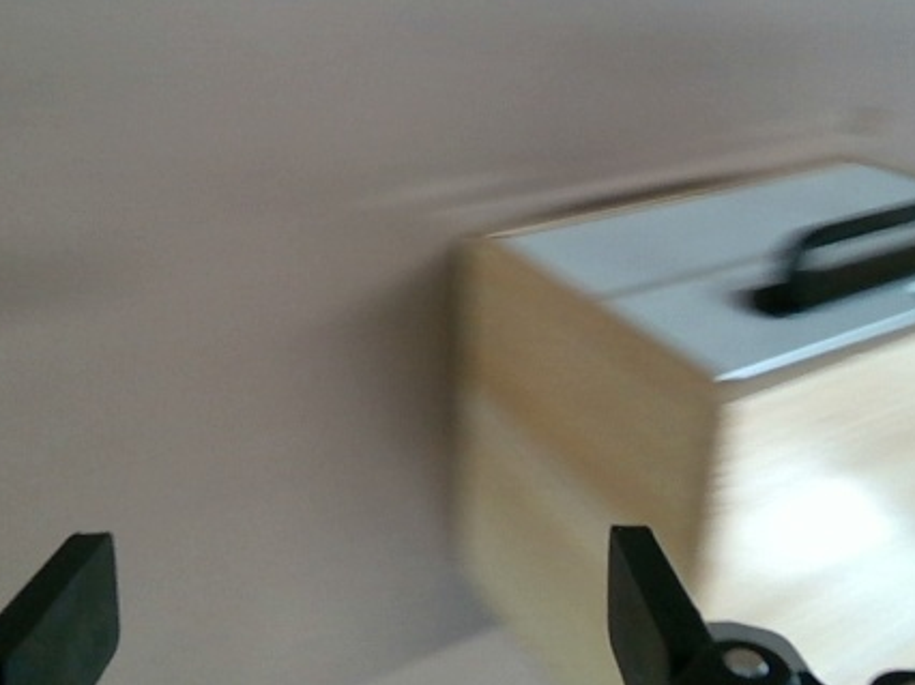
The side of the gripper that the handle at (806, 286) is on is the right.
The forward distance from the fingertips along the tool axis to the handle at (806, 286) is 229 mm.
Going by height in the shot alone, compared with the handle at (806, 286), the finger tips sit lower.
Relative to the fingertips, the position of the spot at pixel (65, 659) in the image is lower.
